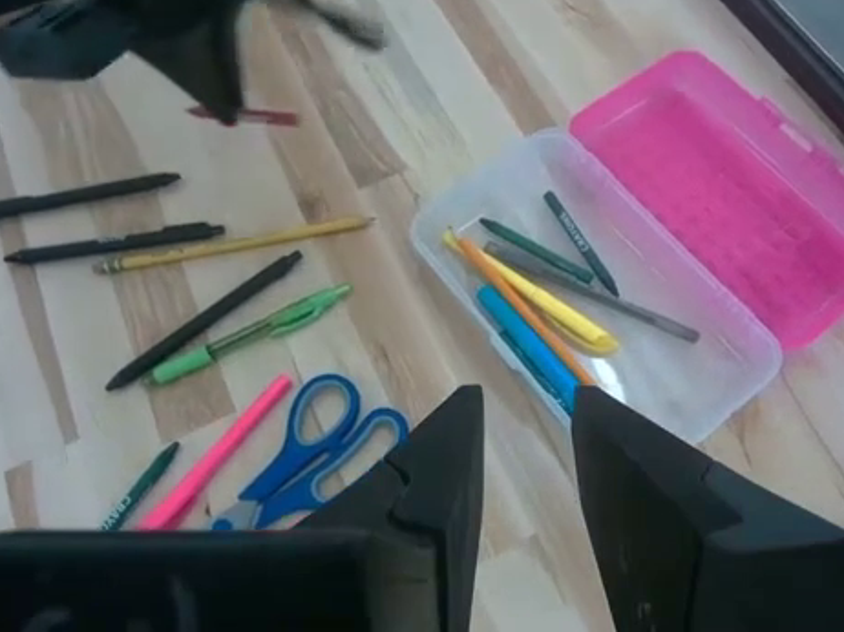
Question: In camera terms, does the TCP go up or down to point at the dark green pen located at x=161, y=464? Answer in a sentence.
Answer: Going by the hand-eye camera, the hand must shift toward the dark green pen located at x=161, y=464 down.

Question: Please report the distance between the lens and the blue-handled scissors. I need it in cm. Answer in a sentence.
Answer: Looking through the camera, the blue-handled scissors is about 34.0 cm away.

Question: what in-plane offset gets the end effector aligned with the blue-handled scissors in the wrist cam view
I need it in cm. Answer in a sentence.
Answer: In the wrist camera view, aligning the jaws with the blue-handled scissors takes a move of 12.1 cm left and 16.4 cm down.

Question: What is the fingertip distance to the yellow pencil located at x=139, y=260 in cm? Answer in a sentence.
Answer: The straight-line distance between the gripper tips and the yellow pencil located at x=139, y=260 is 37.6 cm.

Question: In which lateral direction, left or right, does the dark green pen located at x=161, y=464 sit relative to the gripper? Answer in a sentence.
Answer: The dark green pen located at x=161, y=464 lies to the gripper's left.

Question: Distance of the dark green pen located at x=161, y=464 from the lens in cm? Answer in a sentence.
Answer: In camera coordinates, the dark green pen located at x=161, y=464 has a depth of 34.8 cm.

